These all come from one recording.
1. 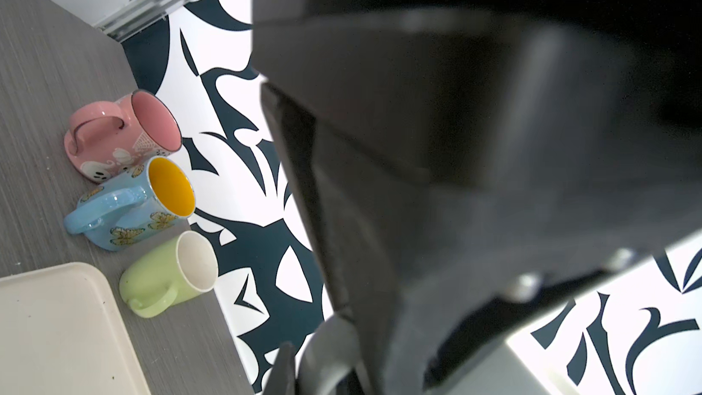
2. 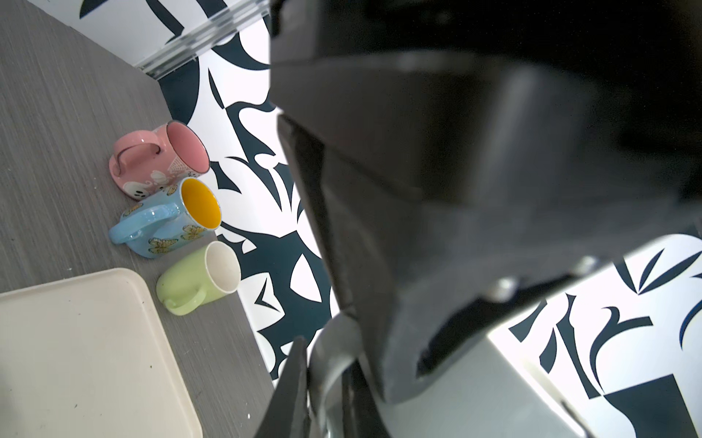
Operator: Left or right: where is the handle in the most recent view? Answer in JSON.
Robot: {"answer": "left"}
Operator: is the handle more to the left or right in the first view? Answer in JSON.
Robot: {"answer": "left"}
